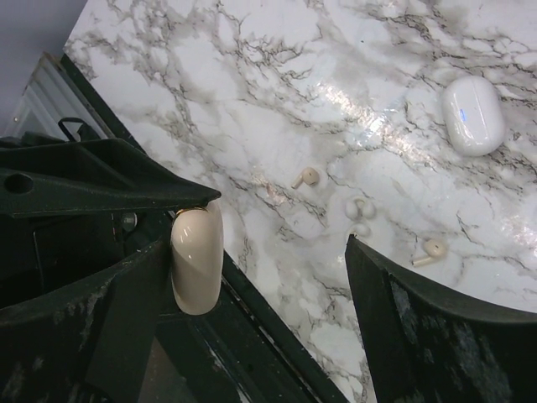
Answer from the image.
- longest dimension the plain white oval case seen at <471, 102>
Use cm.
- ~6.6 cm
